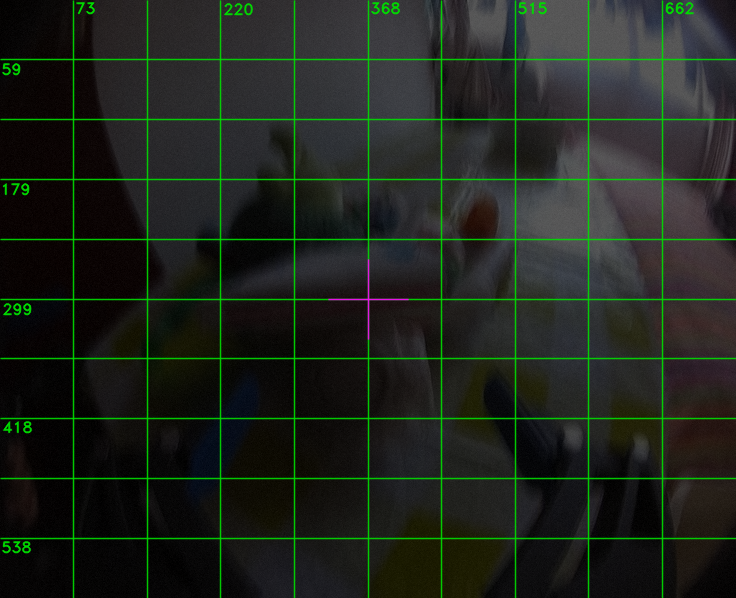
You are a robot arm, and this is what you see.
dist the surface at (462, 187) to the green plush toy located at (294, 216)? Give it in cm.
32.8 centimetres
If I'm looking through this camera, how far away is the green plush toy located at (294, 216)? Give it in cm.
17.5 centimetres
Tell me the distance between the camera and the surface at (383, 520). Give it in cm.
11.5 centimetres
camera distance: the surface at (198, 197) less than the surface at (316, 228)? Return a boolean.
False
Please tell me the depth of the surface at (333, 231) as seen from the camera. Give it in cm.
18.4 centimetres
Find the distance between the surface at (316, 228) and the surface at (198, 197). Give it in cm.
49.0 centimetres
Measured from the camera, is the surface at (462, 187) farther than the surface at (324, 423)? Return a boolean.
True
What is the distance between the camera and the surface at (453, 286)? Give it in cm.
20.8 centimetres
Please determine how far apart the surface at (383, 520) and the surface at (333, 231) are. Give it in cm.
17.8 centimetres
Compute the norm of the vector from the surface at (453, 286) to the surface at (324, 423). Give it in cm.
13.4 centimetres
